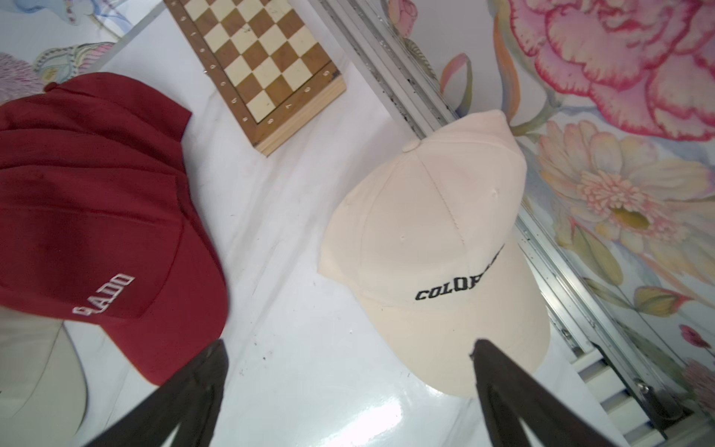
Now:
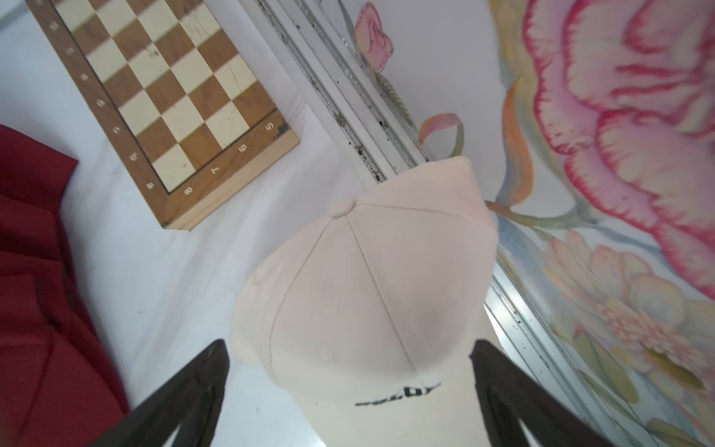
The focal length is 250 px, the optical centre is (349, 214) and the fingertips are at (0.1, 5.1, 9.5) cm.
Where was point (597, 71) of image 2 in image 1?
out of view
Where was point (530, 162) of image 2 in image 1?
[515, 73]
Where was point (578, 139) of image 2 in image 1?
[538, 40]
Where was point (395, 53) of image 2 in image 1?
[418, 16]
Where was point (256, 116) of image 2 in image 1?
[316, 66]
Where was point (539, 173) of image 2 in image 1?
[521, 80]
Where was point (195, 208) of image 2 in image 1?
[274, 133]
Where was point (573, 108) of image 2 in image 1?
[531, 17]
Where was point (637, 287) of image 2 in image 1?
[593, 150]
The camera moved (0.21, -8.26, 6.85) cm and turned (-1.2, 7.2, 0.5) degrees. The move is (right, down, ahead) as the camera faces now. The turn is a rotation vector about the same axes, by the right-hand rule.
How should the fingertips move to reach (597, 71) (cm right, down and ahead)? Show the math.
In image 1: out of view, so can't triangulate
Estimated depth ≈ 9.3 cm
Right of the camera ≈ 9.2 cm
Down from the camera ≈ -4.9 cm
Offset = (right, down, depth) - fingertips = (9.2, -4.9, 9.3) - (0.1, 5.1, 9.5) = (9.1, -10.0, -0.2) cm
Would the fingertips close on that exact spot? no
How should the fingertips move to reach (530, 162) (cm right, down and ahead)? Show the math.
In image 1: (515, 73)
Lens distortion: small, but non-square pixels can throw off triangulation
Estimated depth ≈ 14.4 cm
Right of the camera ≈ 10.5 cm
Down from the camera ≈ -2.8 cm
Offset = (right, down, depth) - fingertips = (10.5, -2.8, 14.4) - (0.1, 5.1, 9.5) = (10.4, -7.9, 4.9) cm
Would the fingertips close on that exact spot? no
